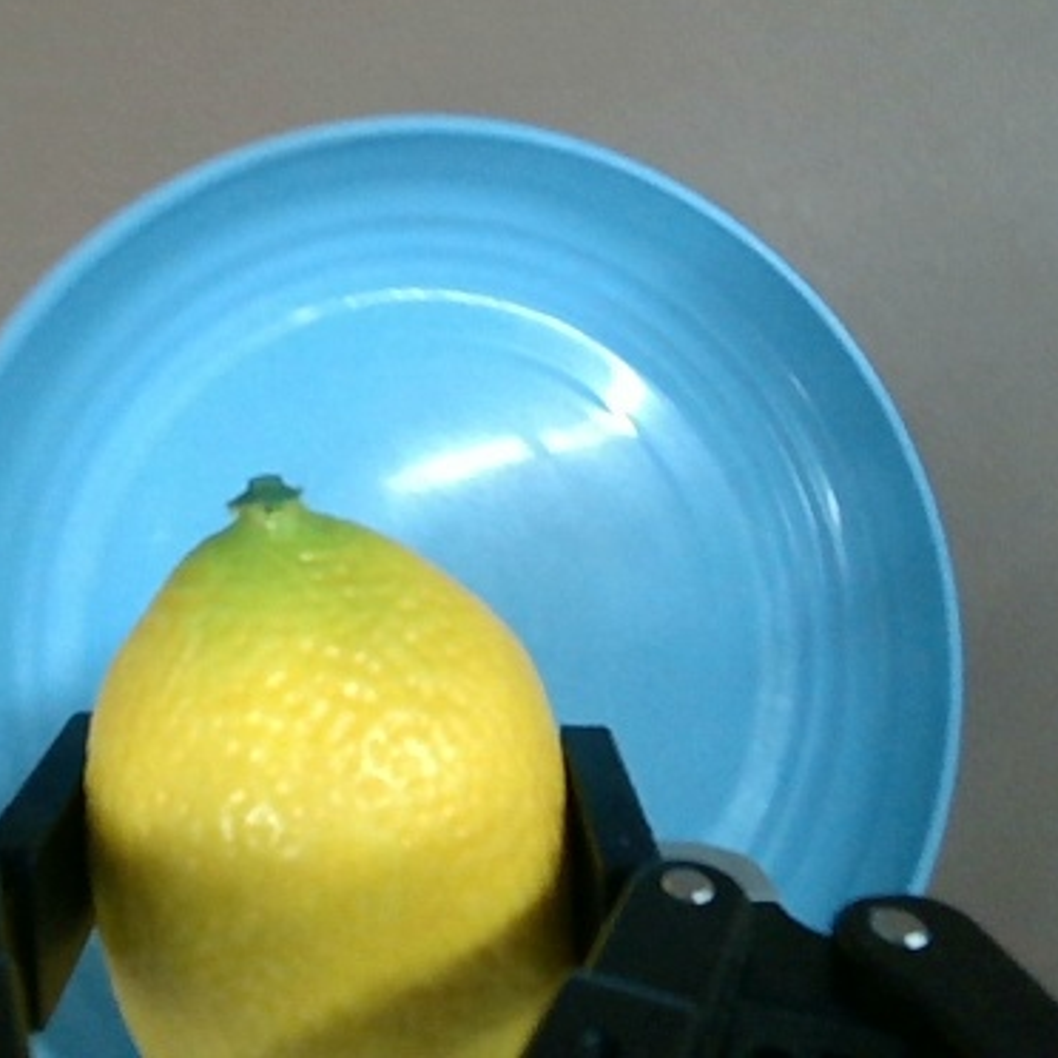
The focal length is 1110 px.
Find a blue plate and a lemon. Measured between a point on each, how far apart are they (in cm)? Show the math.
Blue plate: at (524, 359), depth ≈ 23.2 cm
Lemon: at (328, 775), depth ≈ 11.7 cm
Offset across the image ≈ 5.7 cm
Depth offset = 23.2 − 11.7 = 11.5 cm
Distance = √(offset across the image² + depth offset²) = √(5.7² + 11.5²) = 12.8 cm
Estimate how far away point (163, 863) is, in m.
0.12
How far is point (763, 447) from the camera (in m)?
0.23
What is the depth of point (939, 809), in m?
0.20
